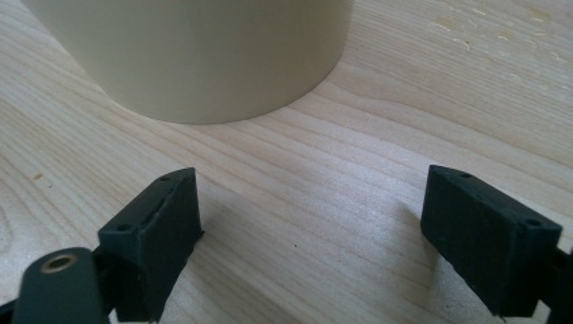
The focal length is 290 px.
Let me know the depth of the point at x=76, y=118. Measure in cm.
Approximately 12.5 centimeters.
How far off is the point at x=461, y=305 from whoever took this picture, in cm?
Approximately 8.9 centimeters.
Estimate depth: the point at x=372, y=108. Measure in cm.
Approximately 12.6 centimeters.
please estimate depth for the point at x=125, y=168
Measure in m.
Approximately 0.113 meters.
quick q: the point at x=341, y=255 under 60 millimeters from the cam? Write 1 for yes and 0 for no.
0
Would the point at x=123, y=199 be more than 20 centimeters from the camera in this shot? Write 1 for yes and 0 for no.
0
